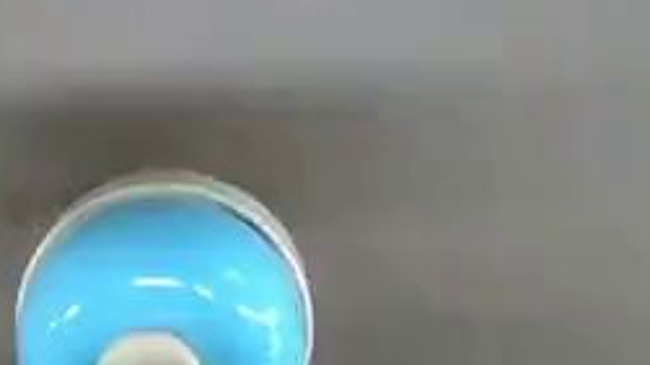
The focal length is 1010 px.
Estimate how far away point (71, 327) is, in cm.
18.9
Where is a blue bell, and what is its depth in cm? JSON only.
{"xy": [161, 298], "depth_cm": 18.9}
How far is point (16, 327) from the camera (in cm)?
20.1
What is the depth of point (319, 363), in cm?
22.3
